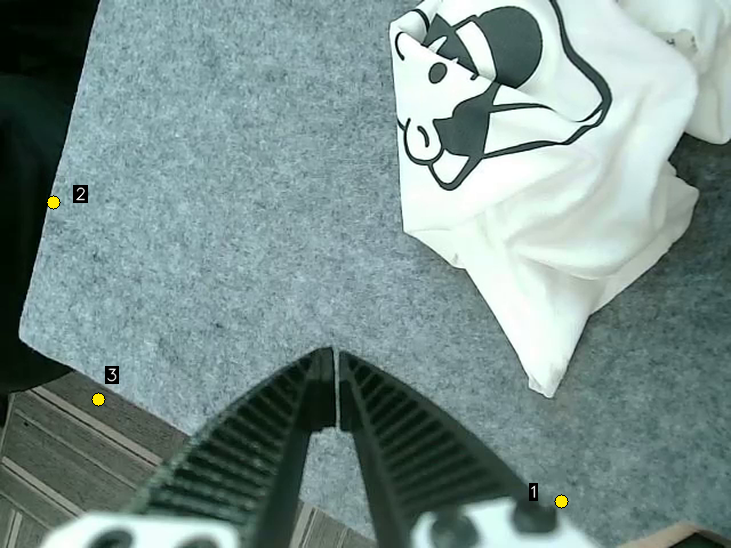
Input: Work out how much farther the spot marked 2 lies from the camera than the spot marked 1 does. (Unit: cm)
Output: 10.7 cm
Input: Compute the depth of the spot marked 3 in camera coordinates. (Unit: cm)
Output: 127.6 cm
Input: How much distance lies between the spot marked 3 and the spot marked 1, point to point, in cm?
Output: 127.3 cm
